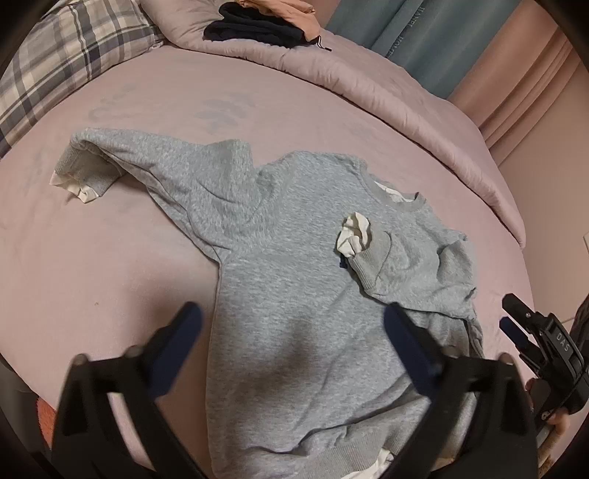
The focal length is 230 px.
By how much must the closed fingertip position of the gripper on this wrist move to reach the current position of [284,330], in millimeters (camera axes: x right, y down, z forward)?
(-9, 45, 60)

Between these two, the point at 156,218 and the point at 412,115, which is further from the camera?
the point at 412,115

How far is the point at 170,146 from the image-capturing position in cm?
24.3

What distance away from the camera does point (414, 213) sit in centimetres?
34.8

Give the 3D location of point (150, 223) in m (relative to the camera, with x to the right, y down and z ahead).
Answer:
(-0.148, -0.019, 0.197)

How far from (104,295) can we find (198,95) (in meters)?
0.360

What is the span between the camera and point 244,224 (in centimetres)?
22.1

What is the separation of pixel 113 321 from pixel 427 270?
0.396 meters

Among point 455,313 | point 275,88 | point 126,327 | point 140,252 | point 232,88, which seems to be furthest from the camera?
point 275,88

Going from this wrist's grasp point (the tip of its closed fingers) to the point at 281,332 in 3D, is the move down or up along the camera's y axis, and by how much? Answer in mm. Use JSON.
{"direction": "down", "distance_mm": 46}

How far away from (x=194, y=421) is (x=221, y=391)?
4.0 centimetres

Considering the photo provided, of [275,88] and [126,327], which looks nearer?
[126,327]

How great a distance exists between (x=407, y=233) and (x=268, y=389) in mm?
291

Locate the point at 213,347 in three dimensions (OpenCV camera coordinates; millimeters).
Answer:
(-65, 85, 159)

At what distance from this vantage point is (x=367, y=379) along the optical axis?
19.0 centimetres

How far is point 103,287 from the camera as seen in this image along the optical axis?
0.151m

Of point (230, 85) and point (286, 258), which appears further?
point (230, 85)

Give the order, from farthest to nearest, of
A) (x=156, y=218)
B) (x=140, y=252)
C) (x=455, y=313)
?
(x=455, y=313)
(x=156, y=218)
(x=140, y=252)

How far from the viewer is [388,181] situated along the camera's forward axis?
0.379 m

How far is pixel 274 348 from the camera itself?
180 millimetres

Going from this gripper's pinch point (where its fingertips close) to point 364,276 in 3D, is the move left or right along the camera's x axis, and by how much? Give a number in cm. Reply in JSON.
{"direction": "right", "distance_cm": 7.7}

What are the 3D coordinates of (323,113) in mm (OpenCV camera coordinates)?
(60, -271, 422)

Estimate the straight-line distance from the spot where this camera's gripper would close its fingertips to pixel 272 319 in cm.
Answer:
7.2

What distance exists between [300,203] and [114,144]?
218mm

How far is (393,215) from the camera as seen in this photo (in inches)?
12.82

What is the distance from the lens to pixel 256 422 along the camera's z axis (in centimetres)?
14.1

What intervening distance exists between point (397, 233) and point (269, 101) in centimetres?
33.5
